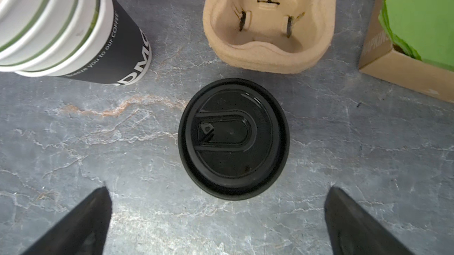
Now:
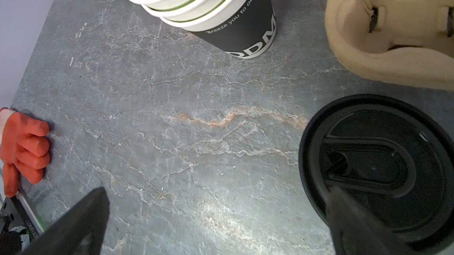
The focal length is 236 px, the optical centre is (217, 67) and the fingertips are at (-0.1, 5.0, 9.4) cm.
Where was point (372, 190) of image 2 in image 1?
[229, 149]
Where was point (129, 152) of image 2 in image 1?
[1, 153]
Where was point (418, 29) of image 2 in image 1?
[270, 30]
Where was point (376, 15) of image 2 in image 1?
[244, 18]
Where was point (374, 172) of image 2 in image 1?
[231, 136]
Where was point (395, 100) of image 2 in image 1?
[252, 82]
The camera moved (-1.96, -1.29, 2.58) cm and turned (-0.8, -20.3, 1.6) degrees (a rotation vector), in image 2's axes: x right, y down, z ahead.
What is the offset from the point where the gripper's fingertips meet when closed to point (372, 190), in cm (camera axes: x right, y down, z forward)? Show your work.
In image 1: (229, 149)
Lens distortion: small
Corrected for the turn = (229, 149) rotated by (0.8, 20.3, -1.6) degrees = (320, 151)
Shift in x = 320 - 372 = -52 px
Pixels from centre = 320 - 217 = 103 px
Depth = (focal length * move right - pixels from centre * move ahead) / shift = (236 * (-1.96) - 103 * 2.58) / (-52) = (-462.56 - 265.74) / (-52) = -728.3 / (-52) = 14.0 cm
Right of the camera ≈ 9.2 cm
Down from the camera ≈ 6.9 cm
Offset = (right, down, depth) - fingertips = (9.2, 6.9, 14.0) - (-0.1, 5.0, 9.4) = (9.3, 1.9, 4.6) cm
Between the fingers? no
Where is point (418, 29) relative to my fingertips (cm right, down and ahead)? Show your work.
In image 1: (270, 30)
Lens distortion: small
Corrected for the turn = (270, 30) rotated by (0.8, 20.3, -1.6) degrees = (369, 17)
Shift in x = 369 - 418 = -49 px
Pixels from centre = 369 - 217 = 152 px
Depth = (focal length * move right - pixels from centre * move ahead) / shift = (236 * (-1.96) - 152 * 2.58) / (-49) = (-462.56 - 392.16) / (-49) = -854.72 / (-49) = 17.4 cm
Right of the camera ≈ 14.8 cm
Down from the camera ≈ -2.6 cm
Offset = (right, down, depth) - fingertips = (14.8, -2.6, 17.4) - (-0.1, 5.0, 9.4) = (14.9, -7.6, 8.0) cm
Between the fingers? no
